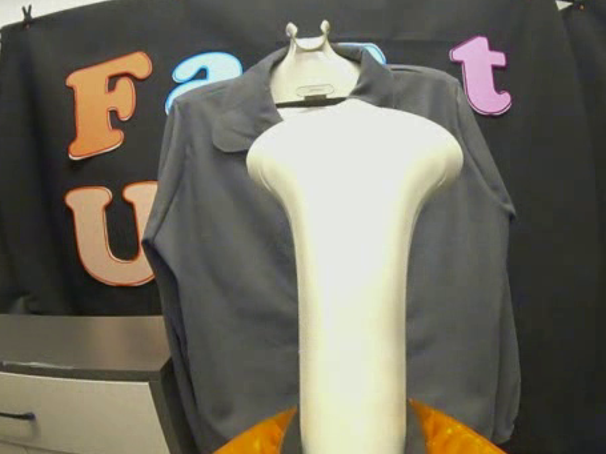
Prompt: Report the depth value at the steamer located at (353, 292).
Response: around 13 centimeters

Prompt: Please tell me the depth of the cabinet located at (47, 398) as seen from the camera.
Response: around 47 centimeters

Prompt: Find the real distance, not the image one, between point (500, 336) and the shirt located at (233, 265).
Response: around 34 centimeters

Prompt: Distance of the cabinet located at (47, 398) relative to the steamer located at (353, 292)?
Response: around 55 centimeters

